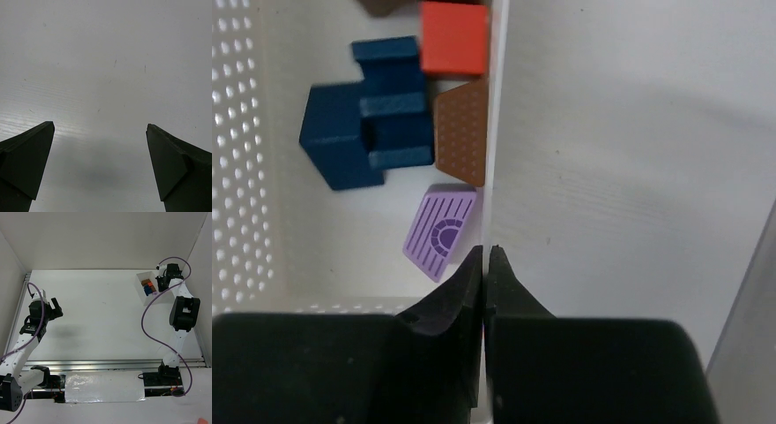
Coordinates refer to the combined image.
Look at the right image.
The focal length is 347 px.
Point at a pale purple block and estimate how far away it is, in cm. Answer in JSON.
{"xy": [443, 231], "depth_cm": 19.1}
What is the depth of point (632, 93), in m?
0.20
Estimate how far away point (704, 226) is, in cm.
22.2
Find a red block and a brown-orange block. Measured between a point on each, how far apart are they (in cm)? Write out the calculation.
Red block: at (453, 37), depth ≈ 15.1 cm
Brown-orange block: at (462, 128), depth ≈ 16.3 cm
Offset across the image ≈ 3.8 cm
Depth offset = 16.3 - 15.1 = 1.2 cm
Total distance = √(offset across the image² + depth offset²) = √(3.8² + 1.2²) = 4.0 cm
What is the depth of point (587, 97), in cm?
19.6
